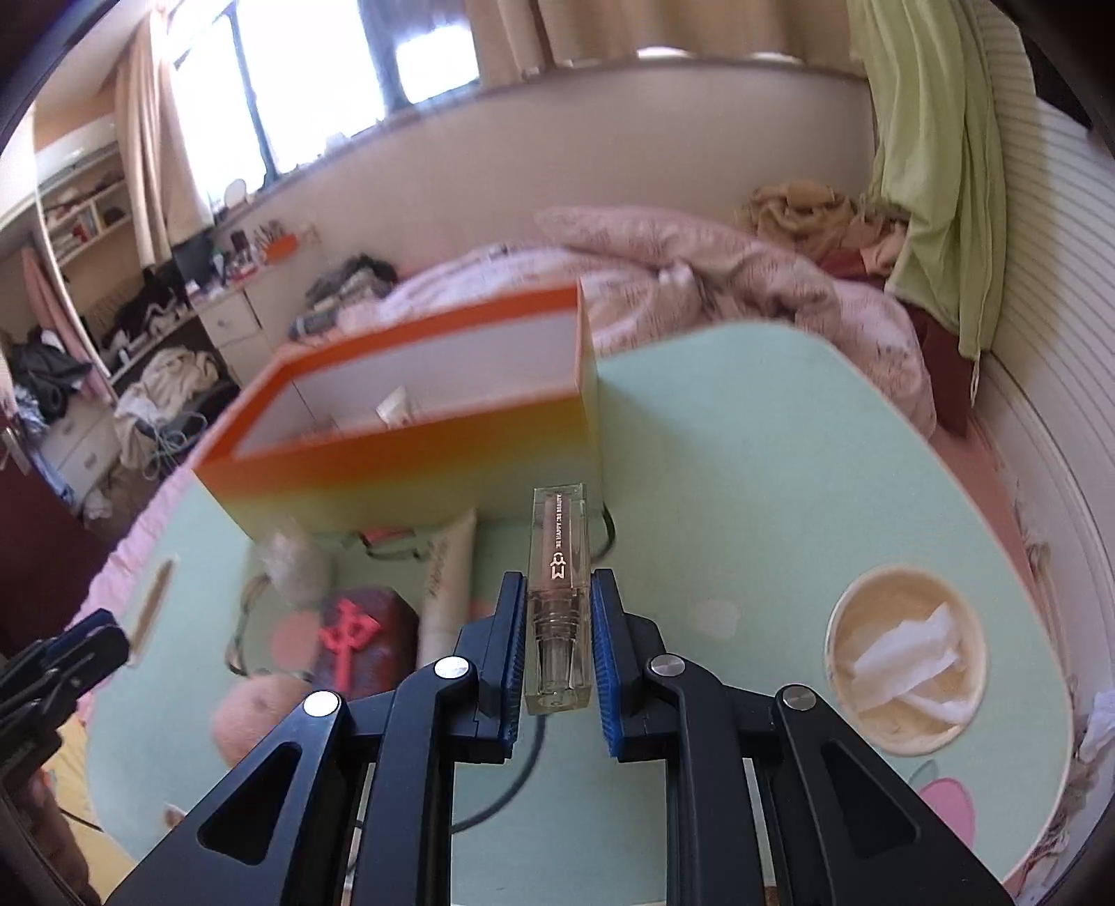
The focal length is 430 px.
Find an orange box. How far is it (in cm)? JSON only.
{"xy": [419, 447], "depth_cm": 17.2}
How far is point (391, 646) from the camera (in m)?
0.14
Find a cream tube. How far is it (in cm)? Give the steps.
Pixel: (450, 572)
Opposite edges: (426, 585), (472, 592)
Size in pixels = √((472 - 426)² + (592 - 585)²) = 47 px
True size ≈ 1.9 cm
Distance = focal length · true size / size in pixels = 430 · 1.9 / 47 = 17.4 cm
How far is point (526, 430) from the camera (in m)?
0.17
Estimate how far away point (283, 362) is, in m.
0.28
